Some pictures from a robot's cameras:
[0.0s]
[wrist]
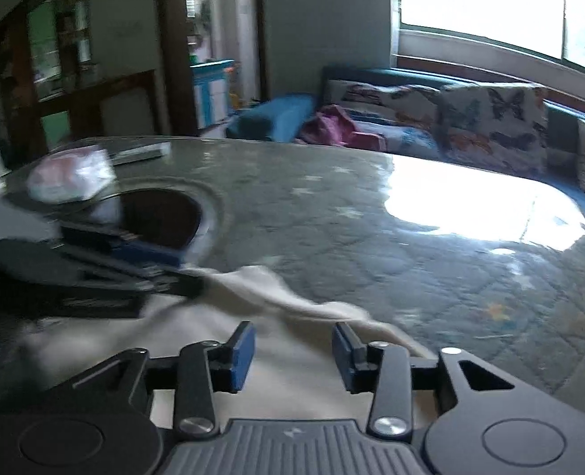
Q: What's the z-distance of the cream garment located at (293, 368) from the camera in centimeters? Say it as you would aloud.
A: eighteen centimetres
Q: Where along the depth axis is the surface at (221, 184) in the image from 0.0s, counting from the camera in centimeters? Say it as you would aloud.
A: forty-four centimetres
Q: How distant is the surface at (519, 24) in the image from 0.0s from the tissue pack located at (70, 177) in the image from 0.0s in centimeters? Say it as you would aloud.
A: two hundred ninety-two centimetres
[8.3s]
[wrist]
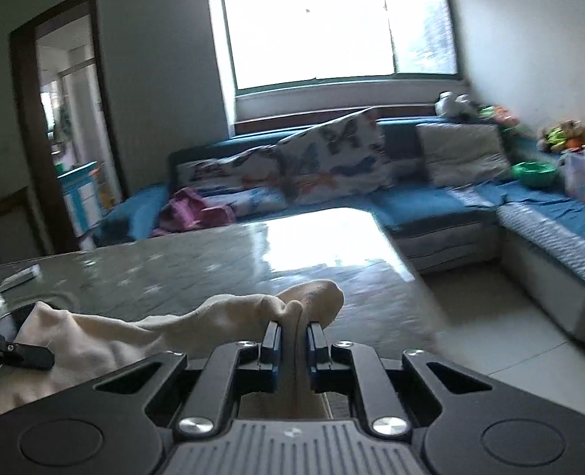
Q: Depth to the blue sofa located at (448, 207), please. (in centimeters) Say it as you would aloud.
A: one hundred forty-seven centimetres
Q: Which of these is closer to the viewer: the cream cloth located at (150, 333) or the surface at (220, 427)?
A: the surface at (220, 427)
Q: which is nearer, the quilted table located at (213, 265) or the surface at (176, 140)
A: the quilted table located at (213, 265)
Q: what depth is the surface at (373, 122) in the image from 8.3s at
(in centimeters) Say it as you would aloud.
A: one hundred eighty-three centimetres
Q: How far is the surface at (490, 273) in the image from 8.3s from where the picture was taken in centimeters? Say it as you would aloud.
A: one hundred fifty-one centimetres
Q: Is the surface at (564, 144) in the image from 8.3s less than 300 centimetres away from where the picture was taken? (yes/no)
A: yes
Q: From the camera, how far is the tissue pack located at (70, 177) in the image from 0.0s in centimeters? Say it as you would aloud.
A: forty centimetres
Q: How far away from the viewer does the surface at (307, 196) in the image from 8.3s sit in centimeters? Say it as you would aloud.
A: one hundred eighty-one centimetres
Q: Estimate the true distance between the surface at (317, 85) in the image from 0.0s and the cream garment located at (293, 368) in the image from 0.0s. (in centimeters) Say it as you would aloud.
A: one hundred ninety-seven centimetres
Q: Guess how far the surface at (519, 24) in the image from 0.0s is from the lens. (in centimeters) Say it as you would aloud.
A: one hundred seventy-one centimetres
